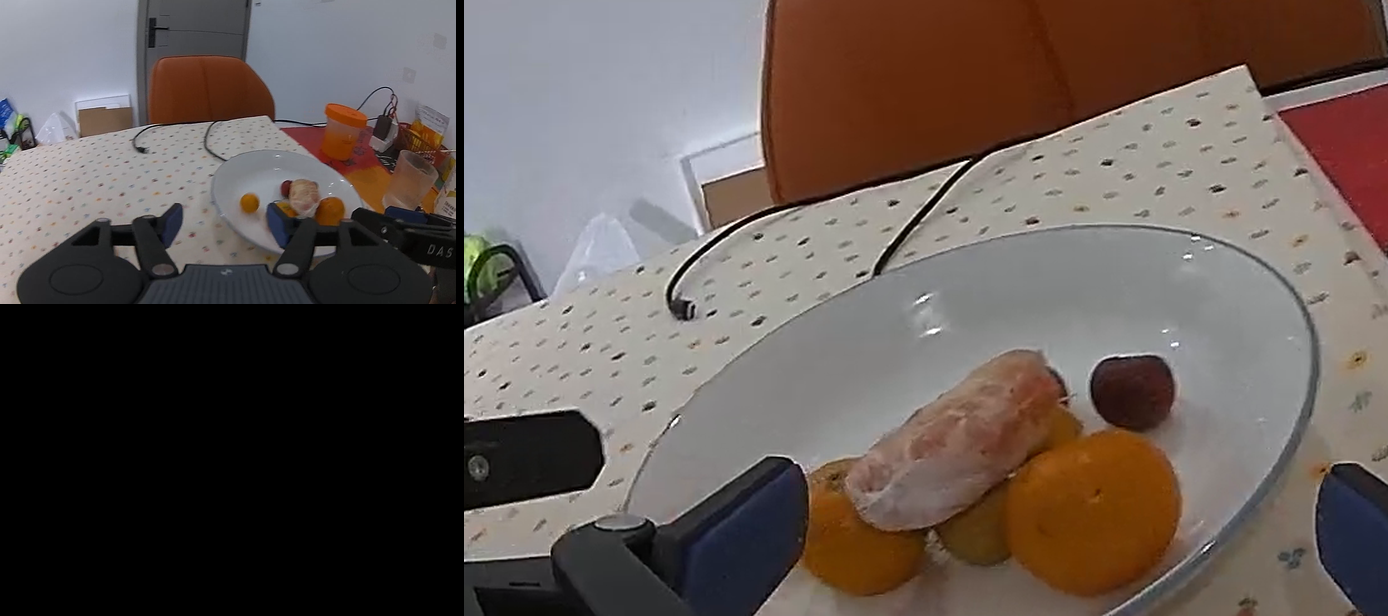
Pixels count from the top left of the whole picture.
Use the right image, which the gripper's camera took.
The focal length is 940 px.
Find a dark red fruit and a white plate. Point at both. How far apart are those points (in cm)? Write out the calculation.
Dark red fruit: pixel (1132, 388), depth ≈ 27.4 cm
White plate: pixel (1233, 298), depth ≈ 28.9 cm
Gap in the image plane ≈ 4.1 cm
Depth gap = 28.9 - 27.4 = 1.5 cm
Total distance = √(gap in the image plane² + depth gap²) = √(4.1² + 1.5²) = 4.4 cm
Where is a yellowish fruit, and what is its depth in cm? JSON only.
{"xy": [975, 533], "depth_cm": 23.9}
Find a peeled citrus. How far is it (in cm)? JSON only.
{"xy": [964, 438], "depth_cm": 22.8}
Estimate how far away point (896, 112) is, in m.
0.659
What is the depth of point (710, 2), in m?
1.701
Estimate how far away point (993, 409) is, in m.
0.236
